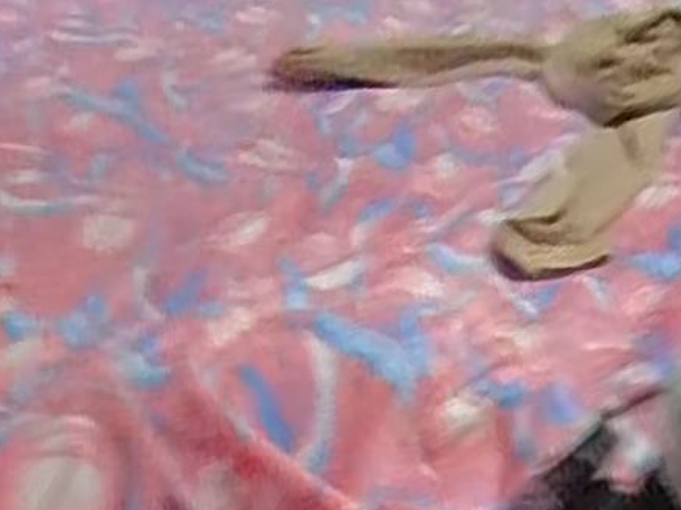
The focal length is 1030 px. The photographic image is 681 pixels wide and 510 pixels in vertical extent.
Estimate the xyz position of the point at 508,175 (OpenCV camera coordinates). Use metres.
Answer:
(0.184, -0.087, 1.141)

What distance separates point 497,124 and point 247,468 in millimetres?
694

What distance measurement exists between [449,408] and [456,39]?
2.636 ft

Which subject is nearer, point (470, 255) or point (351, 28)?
point (470, 255)

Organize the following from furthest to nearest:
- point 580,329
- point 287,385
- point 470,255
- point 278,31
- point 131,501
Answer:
point 278,31
point 470,255
point 580,329
point 287,385
point 131,501

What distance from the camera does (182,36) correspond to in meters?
1.405

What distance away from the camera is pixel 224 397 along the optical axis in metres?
0.692

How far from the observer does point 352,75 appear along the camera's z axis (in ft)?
4.335

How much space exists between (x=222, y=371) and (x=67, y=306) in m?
0.311

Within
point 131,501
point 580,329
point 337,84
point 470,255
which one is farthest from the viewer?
point 337,84

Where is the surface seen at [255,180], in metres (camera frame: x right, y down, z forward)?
(-0.094, -0.082, 1.138)

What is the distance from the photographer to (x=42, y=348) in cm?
81.8

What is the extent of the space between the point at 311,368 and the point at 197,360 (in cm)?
8.1

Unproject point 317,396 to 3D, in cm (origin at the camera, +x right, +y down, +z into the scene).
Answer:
(-1.6, 9.9, 72.2)

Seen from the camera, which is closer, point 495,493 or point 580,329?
point 495,493

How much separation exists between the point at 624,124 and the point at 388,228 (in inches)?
15.57

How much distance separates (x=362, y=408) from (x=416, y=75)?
70.3cm

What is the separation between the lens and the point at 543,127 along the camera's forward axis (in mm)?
1230

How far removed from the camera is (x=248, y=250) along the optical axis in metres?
1.001

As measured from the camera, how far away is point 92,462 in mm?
638

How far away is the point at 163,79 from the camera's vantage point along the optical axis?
132.8cm

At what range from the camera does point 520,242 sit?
1.013 metres

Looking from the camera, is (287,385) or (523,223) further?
(523,223)
